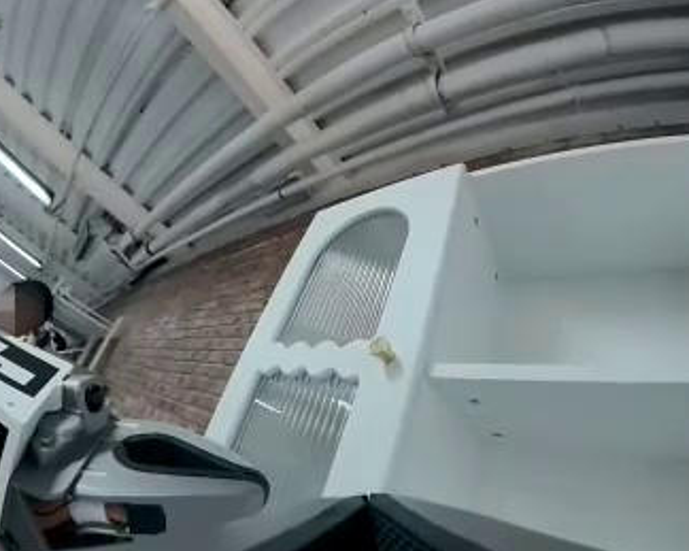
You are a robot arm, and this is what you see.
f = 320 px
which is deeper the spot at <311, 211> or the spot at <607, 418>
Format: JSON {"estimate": "spot at <311, 211>"}
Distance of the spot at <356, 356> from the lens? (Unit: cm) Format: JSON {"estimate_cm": 32.8}
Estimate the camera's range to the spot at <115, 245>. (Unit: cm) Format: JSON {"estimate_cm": 283.9}
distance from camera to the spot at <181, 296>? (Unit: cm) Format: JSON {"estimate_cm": 200.5}
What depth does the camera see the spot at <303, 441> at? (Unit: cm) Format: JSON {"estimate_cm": 31.4}
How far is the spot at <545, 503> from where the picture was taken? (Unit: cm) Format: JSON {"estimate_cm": 29.7}
